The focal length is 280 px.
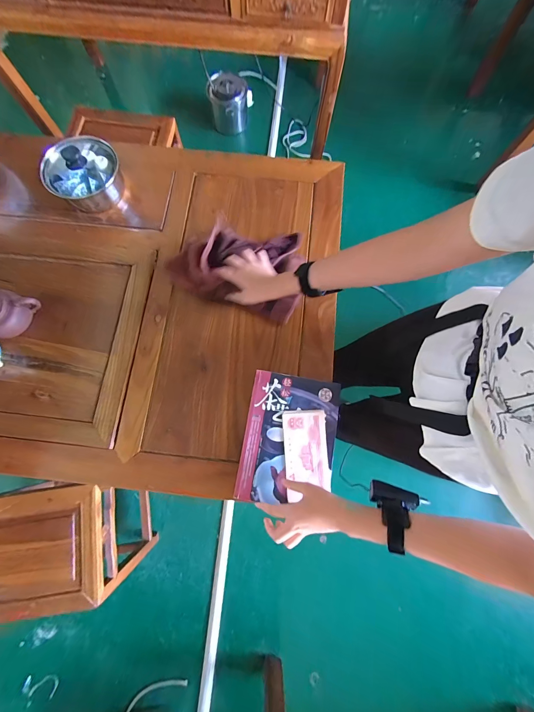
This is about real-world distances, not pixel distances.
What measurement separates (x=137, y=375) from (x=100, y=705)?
1394 mm

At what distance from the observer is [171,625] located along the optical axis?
3.795 ft

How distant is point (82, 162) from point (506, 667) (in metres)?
2.250

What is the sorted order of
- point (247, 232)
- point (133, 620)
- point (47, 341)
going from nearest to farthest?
1. point (47, 341)
2. point (247, 232)
3. point (133, 620)

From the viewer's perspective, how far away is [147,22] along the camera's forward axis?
3.362 feet

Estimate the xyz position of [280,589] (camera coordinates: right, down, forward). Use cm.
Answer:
(6.1, 104.8, 126.2)

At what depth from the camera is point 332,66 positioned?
44.14 inches

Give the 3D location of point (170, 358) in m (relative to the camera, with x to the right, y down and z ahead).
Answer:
(-0.201, 0.005, 0.581)

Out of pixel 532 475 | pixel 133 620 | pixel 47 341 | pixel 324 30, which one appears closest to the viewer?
pixel 532 475

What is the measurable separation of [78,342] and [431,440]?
67.6 cm

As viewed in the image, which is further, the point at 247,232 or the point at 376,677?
the point at 376,677

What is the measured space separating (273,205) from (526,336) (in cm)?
59.8

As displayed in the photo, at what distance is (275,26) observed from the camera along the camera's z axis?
100.5 cm

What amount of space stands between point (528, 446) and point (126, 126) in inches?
61.76

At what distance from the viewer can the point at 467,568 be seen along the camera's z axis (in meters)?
0.340

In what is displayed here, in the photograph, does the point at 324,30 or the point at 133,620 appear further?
the point at 133,620

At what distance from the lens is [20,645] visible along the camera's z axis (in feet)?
3.590

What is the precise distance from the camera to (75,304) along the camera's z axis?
23.84 inches

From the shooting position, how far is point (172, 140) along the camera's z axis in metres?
1.150

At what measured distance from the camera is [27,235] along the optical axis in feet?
2.138

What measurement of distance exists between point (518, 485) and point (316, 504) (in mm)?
276

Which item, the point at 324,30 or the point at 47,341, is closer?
the point at 47,341

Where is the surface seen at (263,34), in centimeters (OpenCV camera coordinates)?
(-1.3, -117.6, 102.8)
